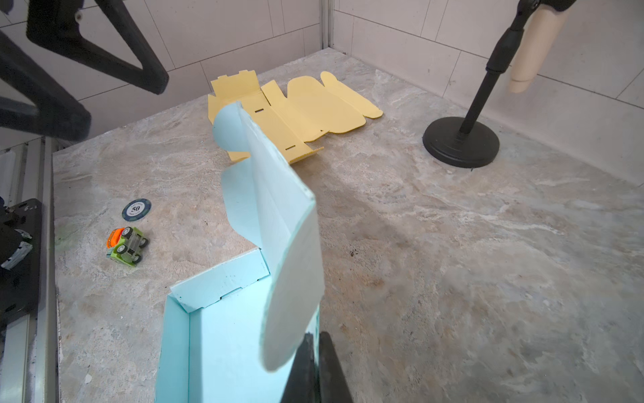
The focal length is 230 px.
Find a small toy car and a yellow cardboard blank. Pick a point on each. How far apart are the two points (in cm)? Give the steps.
Small toy car: at (126, 241), depth ≈ 29.0 cm
Yellow cardboard blank: at (336, 87), depth ≈ 52.1 cm
Gap in the image plane ≈ 42.7 cm
Depth gap = 52.1 - 29.0 = 23.1 cm
Straight-line distance = √(gap in the image plane² + depth gap²) = √(42.7² + 23.1²) = 48.5 cm
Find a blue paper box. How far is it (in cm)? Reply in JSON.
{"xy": [240, 315], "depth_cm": 24.8}
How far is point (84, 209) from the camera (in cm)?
36.2
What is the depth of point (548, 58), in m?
0.36
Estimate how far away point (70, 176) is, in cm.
41.0
